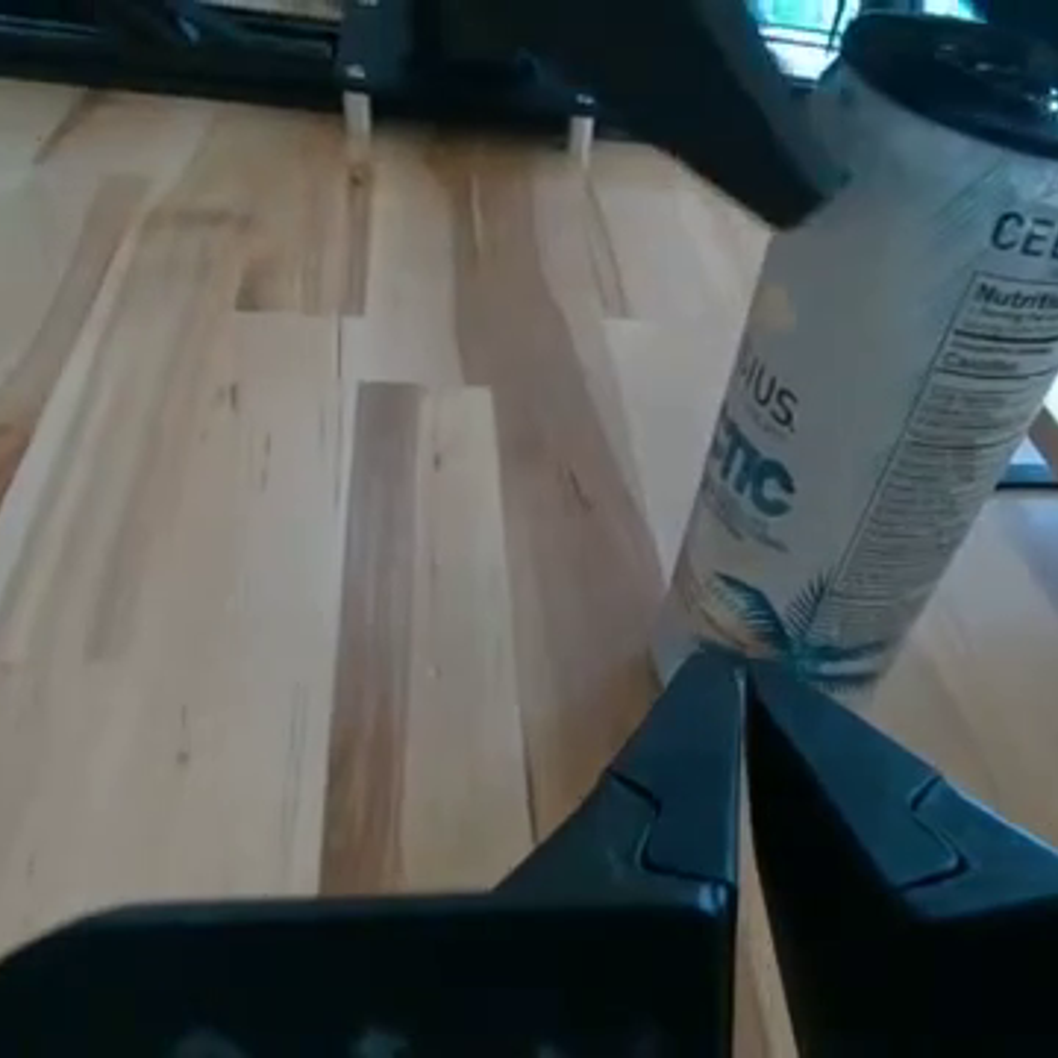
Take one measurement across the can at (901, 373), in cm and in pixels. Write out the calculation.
Real span: about 5.2 cm
Endpoints: (748, 329), (1036, 413)
Apparent span = sqrt((1036 - 748)^2 + (413 - 329)^2) = 300 px
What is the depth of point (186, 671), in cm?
22.5
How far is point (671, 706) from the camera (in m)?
0.088
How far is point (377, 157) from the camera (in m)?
0.438
